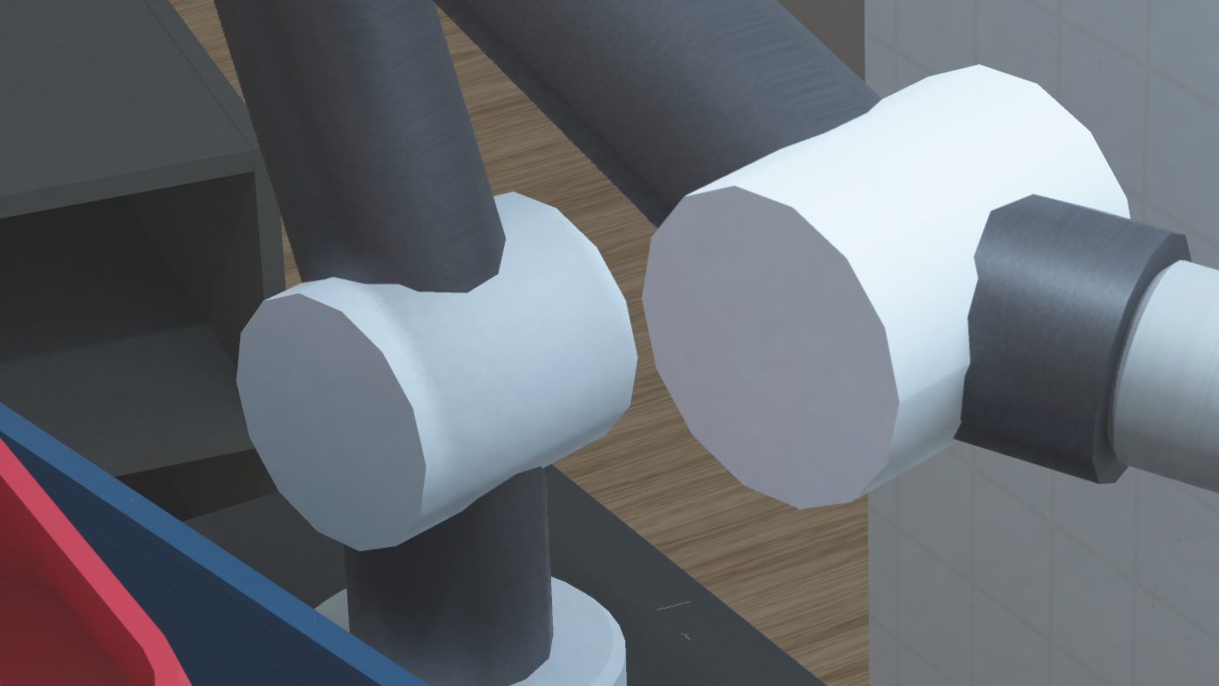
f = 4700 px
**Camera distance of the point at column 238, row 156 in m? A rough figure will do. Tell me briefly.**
2.1 meters.

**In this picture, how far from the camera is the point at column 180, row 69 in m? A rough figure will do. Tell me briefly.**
Roughly 2.2 meters.

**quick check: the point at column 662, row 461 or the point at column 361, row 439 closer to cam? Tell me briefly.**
I'd say the point at column 361, row 439.

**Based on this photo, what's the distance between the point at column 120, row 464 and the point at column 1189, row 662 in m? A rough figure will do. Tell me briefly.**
I'd say 0.6 meters.

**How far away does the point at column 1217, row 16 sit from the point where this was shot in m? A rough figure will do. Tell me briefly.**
Close to 1.6 meters.

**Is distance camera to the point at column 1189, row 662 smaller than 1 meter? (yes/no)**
no

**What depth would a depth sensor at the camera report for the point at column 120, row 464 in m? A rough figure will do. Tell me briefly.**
It's about 2.2 meters away.

